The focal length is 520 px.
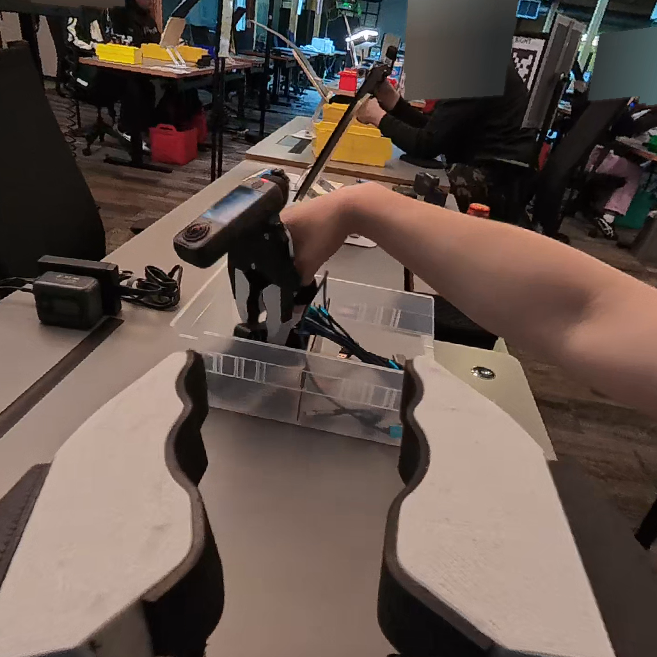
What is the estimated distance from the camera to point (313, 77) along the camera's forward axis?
7.419 feet

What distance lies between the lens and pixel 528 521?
0.077 meters

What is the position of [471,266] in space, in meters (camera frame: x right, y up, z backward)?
(0.124, 0.049, -0.468)

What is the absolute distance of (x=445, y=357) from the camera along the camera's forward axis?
77.2cm

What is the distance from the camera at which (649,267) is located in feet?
13.175

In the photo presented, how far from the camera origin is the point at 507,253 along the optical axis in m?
0.458

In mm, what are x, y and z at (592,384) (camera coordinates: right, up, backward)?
(222, -52, -444)

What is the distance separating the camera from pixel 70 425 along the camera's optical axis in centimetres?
51.2

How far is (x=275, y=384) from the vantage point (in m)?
0.544

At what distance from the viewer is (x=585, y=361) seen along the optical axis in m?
0.436

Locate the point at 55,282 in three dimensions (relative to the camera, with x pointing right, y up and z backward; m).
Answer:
(-0.354, 0.053, -0.663)

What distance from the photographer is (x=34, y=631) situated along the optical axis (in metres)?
0.058
